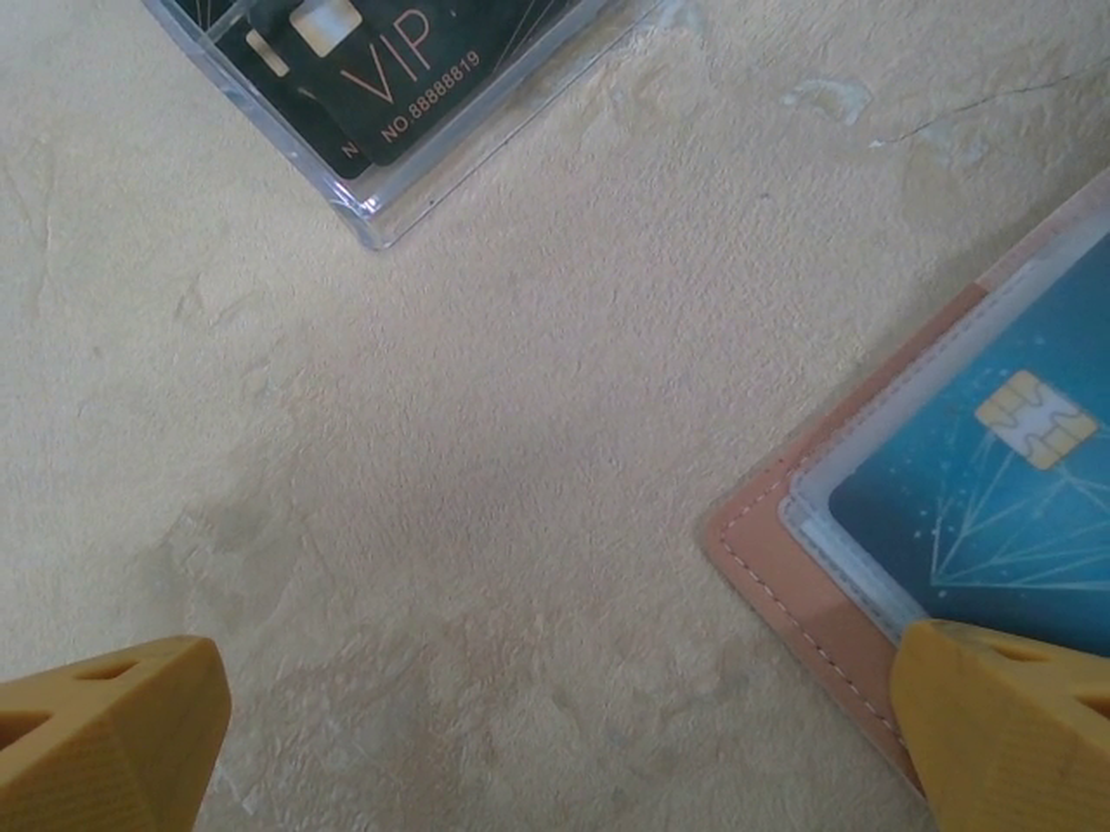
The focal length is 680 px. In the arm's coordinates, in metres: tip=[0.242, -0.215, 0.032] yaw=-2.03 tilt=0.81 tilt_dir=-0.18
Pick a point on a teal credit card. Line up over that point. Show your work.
Teal credit card: pixel (1024, 468)
Spot straight below the gripper: (585, 653)
Error right in the picture ≈ 0.064 m
Error up in the picture ≈ 0.025 m
Picture right, in the arm's axes = (cos(yaw), sin(yaw)) = (cos(-2.03), sin(-2.03)) = (-0.443, -0.896)
Picture up, in the arm's axes = (-sin(yaw), cos(yaw)) = (0.896, -0.443)
Move = error right × picture right + error up × picture up = 0.064 × (-0.443, -0.896) + 0.025 × (0.896, -0.443) = (-0.006, -0.068) m
Target = tip + move = (0.242, -0.215) + (-0.006, -0.068) = (0.236, -0.283) m
Length of the move = √((-0.006)² + (-0.068)²) = 0.068 m
Lined up already (within 0.02 m)? 0.068 ≥ 0.02, so no
